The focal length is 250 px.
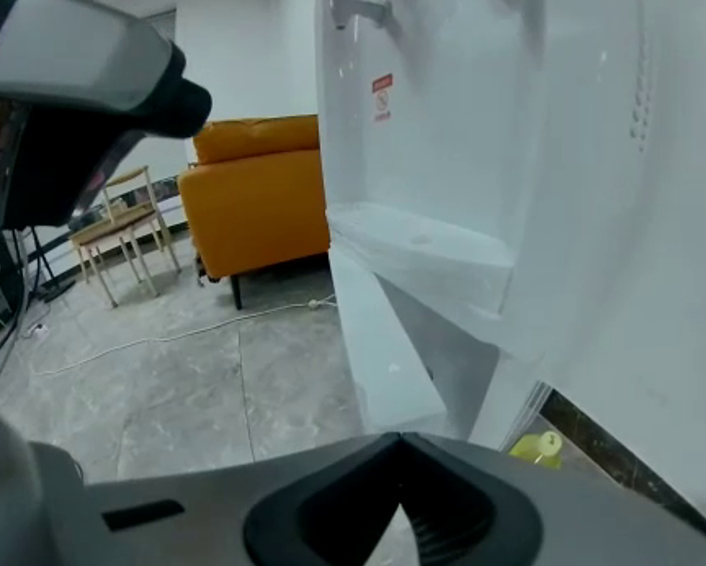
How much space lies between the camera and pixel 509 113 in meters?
0.115

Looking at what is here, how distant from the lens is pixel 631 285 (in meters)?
0.217

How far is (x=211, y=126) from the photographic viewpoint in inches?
28.03

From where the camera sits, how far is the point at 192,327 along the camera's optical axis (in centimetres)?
91.1

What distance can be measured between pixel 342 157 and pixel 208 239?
745 millimetres

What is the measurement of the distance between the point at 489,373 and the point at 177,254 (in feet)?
7.377

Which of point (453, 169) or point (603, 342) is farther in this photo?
point (603, 342)

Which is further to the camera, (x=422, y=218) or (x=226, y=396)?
(x=226, y=396)

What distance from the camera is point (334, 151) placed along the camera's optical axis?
0.951 feet

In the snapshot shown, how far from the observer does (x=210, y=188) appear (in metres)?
0.780

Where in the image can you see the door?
[381, 332]

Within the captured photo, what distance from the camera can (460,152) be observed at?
0.517 feet

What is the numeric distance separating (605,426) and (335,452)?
0.538m

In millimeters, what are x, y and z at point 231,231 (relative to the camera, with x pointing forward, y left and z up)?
(867, 435, 186)

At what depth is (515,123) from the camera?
0.372ft

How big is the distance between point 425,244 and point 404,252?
0.050ft

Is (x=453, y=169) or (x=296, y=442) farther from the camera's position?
(x=296, y=442)

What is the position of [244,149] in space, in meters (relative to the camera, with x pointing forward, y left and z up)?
(0.782, 0.372, 0.445)
